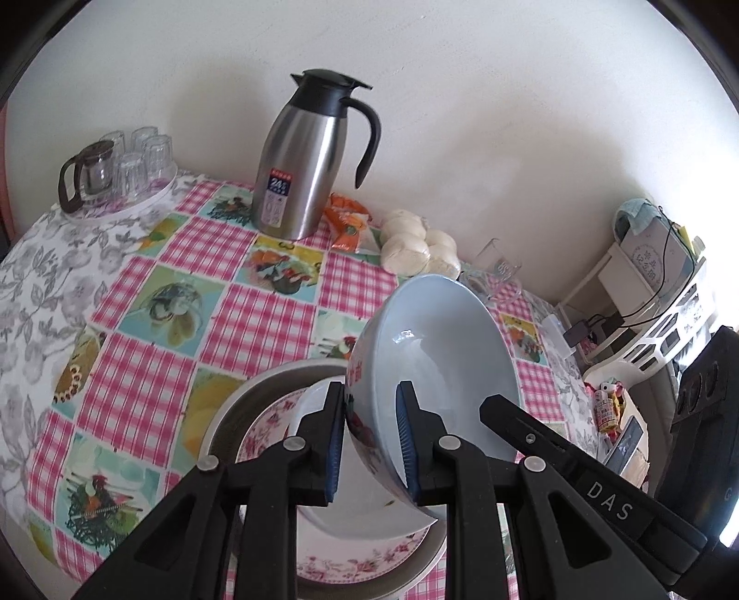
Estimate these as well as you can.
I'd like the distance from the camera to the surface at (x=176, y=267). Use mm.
321 mm.
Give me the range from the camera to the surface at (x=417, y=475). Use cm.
6.8 cm.
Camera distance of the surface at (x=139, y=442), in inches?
7.4 in.
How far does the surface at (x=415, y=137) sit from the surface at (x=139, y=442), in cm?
61.9 cm.
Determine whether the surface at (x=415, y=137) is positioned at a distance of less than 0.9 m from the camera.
Yes.
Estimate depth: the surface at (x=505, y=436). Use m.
0.130 m.
